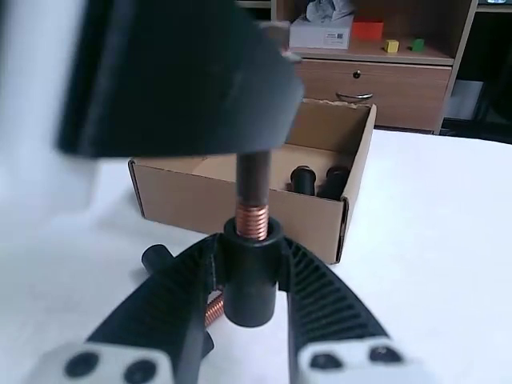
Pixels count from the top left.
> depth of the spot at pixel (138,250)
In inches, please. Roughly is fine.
About 10 in
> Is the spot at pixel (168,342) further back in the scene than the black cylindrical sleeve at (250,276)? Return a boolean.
False
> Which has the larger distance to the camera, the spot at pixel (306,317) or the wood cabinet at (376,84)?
The wood cabinet at (376,84)
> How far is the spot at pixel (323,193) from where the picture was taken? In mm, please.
About 296 mm
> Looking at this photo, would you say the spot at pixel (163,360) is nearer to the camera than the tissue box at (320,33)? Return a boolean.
True
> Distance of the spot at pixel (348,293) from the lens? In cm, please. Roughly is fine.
About 10 cm
